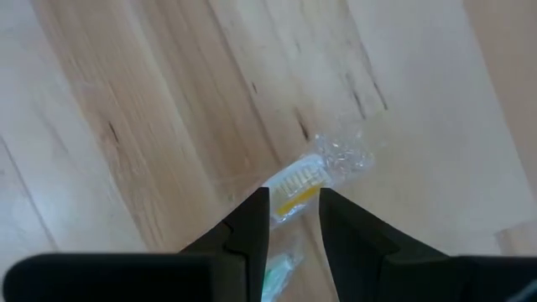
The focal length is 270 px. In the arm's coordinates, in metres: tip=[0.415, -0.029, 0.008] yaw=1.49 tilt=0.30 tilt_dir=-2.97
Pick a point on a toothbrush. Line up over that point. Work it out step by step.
Toothbrush: at (304, 178)
Spot straight below the gripper: (294, 190)
Error right in the picture ≈ 0.005 m
Error up in the picture ≈ 0.005 m
Picture right, in the arm's axes = (cos(yaw), sin(yaw)) = (cos(1.49), sin(1.49)) = (0.081, 0.997)
Picture up, in the arm's axes = (-sin(yaw), cos(yaw)) = (-0.997, 0.081)
Move = error right × picture right + error up × picture up = 0.005 × (0.081, 0.997) + 0.005 × (-0.997, 0.081) = (-0.005, 0.005) m
Goal = tip + move = (0.415, -0.029) + (-0.005, 0.005) = (0.410, -0.024) m
Distance to move = √((-0.005)² + 0.005²) = 0.007 m
Already lined up (within 0.02 m)? 0.007 < 0.02, so yes
